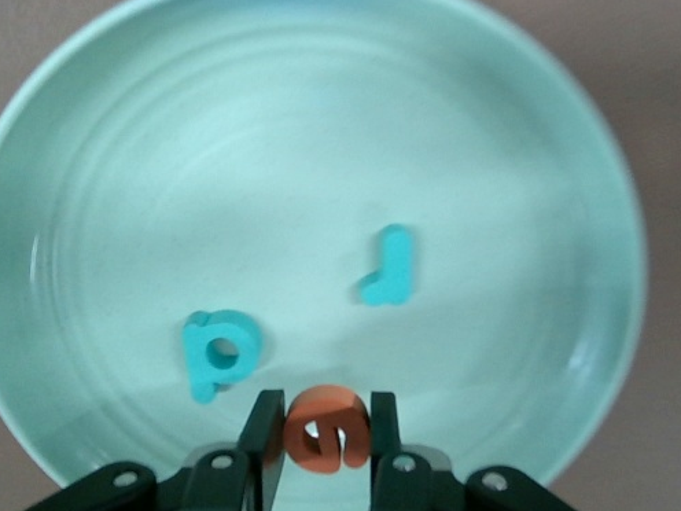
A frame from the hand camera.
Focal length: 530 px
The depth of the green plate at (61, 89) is 5 inches.
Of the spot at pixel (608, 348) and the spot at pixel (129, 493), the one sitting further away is the spot at pixel (608, 348).
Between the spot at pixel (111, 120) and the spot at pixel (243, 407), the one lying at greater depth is the spot at pixel (243, 407).
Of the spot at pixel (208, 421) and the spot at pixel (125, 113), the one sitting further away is the spot at pixel (208, 421).
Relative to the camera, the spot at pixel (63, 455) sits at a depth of 7 inches.
